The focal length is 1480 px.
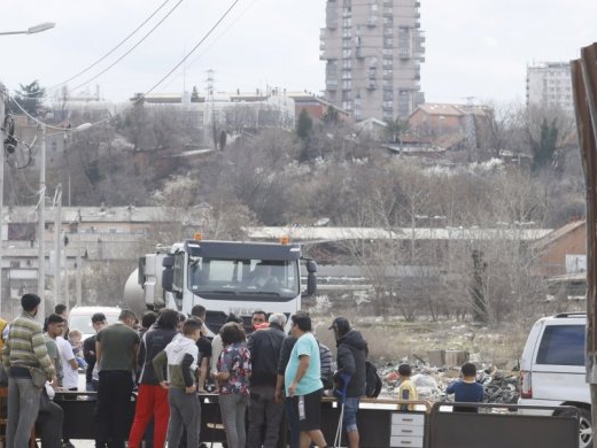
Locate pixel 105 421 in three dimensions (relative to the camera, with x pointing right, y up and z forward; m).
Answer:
(-2.18, -2.22, 16.76)

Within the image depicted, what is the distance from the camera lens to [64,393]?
17185mm

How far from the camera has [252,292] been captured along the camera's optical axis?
98.2 ft

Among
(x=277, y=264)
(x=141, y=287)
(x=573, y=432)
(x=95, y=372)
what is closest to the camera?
(x=573, y=432)

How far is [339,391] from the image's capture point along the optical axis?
1671 cm

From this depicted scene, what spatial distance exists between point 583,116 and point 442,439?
767cm

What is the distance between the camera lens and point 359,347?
55.5 ft

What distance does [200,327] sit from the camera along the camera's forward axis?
16262 mm

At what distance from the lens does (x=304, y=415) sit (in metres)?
16.3

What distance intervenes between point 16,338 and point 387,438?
14.6 ft

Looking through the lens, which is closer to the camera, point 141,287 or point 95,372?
point 95,372

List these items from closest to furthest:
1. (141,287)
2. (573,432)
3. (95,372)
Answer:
(573,432) < (95,372) < (141,287)

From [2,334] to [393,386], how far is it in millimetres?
26406

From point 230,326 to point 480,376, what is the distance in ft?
84.9

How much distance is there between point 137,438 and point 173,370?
98cm

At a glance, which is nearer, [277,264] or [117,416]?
[117,416]

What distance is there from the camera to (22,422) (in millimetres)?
15594

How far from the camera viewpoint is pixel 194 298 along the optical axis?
2974cm

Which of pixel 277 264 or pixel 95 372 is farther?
pixel 277 264

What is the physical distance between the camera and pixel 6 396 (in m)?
16.6

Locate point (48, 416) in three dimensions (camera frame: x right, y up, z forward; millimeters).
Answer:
(-2700, -2080, 16076)

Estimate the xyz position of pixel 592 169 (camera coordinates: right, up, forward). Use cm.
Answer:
(184, 34, 927)

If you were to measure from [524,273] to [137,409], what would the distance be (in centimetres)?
6409
